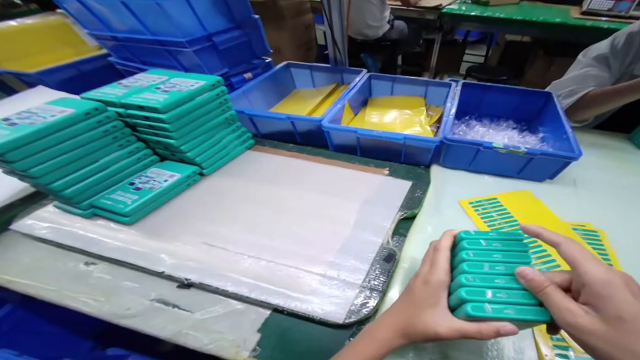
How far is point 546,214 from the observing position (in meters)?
0.373

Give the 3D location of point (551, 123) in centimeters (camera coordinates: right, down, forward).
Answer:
(52.4, -18.0, 51.9)

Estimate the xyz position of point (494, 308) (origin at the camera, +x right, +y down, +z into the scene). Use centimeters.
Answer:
(13.1, 12.9, 15.4)

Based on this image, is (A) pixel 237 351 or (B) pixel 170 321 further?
(B) pixel 170 321

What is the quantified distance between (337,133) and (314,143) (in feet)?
0.309

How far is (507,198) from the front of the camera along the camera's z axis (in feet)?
1.376

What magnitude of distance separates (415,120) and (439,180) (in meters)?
0.234

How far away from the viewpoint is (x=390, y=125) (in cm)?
62.4

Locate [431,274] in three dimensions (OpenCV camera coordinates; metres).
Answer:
(0.104, 0.118, 0.214)

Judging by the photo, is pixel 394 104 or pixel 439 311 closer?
pixel 439 311

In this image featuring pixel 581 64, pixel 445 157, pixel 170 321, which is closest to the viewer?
pixel 170 321

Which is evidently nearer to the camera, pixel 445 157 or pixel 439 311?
pixel 439 311

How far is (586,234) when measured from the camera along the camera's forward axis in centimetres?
32.5

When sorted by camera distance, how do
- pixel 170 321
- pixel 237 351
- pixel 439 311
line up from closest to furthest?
pixel 439 311 < pixel 237 351 < pixel 170 321

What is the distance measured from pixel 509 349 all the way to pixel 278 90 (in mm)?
923

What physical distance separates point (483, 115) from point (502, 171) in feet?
1.049

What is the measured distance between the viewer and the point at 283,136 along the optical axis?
2.212 feet

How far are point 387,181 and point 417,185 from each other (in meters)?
0.060

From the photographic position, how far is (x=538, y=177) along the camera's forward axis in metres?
0.437

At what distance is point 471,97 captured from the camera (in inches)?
27.22

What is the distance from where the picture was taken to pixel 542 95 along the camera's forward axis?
596mm

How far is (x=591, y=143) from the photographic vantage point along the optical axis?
0.538 m

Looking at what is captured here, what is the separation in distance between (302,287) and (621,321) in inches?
12.40
